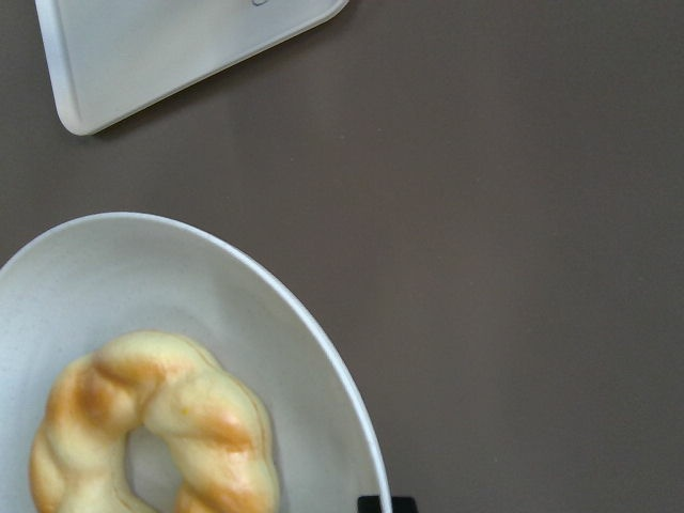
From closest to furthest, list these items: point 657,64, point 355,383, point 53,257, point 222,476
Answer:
point 222,476 < point 53,257 < point 657,64 < point 355,383

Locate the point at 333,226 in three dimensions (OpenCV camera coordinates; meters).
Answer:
(-0.006, -0.019, 0.331)

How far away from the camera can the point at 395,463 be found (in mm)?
322

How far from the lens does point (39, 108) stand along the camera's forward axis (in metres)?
0.471

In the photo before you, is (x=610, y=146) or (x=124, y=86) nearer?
(x=610, y=146)

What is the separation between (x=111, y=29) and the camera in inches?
16.32

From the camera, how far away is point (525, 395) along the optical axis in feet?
0.928

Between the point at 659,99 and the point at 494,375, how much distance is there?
0.170 metres

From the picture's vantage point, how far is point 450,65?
289 mm

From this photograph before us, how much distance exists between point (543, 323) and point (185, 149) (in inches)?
11.30

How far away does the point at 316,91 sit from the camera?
1.084ft

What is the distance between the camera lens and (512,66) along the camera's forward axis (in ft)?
0.901

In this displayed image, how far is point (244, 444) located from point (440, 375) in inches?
6.76

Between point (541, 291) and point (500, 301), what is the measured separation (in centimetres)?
2.3

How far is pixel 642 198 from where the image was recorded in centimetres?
25.2

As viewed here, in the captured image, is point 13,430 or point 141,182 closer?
point 13,430

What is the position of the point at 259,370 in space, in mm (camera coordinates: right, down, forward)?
(-30, 41, 174)

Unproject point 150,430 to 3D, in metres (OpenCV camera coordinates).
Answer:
(-0.066, 0.060, 0.168)

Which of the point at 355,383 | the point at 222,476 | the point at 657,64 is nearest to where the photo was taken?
the point at 222,476

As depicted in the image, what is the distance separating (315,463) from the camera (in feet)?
0.539

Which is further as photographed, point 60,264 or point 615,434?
point 615,434

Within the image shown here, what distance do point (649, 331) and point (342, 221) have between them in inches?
7.29
